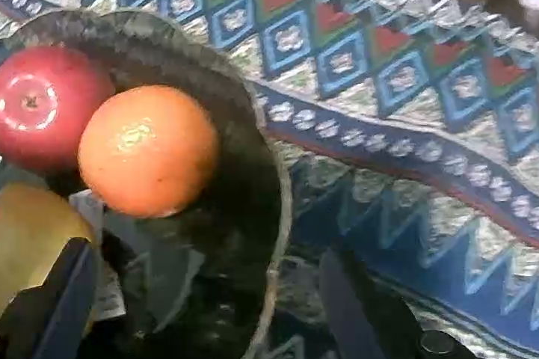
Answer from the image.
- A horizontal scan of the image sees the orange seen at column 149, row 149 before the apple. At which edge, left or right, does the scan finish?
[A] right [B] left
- B
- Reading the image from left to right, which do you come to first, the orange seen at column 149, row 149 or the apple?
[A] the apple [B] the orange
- A
